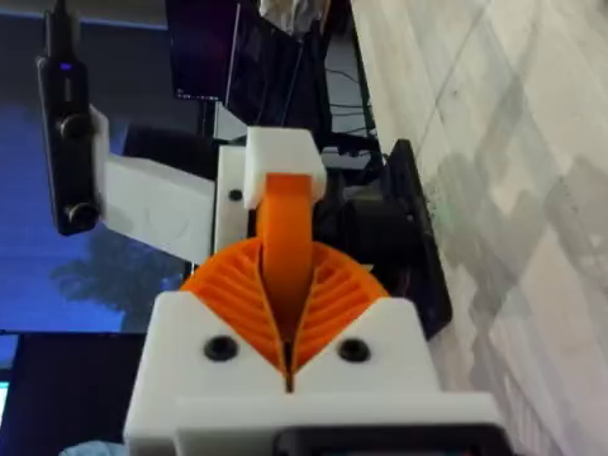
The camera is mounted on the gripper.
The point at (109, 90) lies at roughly 304.6 centimetres from the camera.
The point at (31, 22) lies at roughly 319.8 centimetres from the camera.
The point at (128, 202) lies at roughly 31.1 centimetres from the camera.
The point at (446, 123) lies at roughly 41.5 centimetres from the camera.
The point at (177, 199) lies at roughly 29.7 centimetres from the camera.
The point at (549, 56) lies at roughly 29.2 centimetres from the camera.
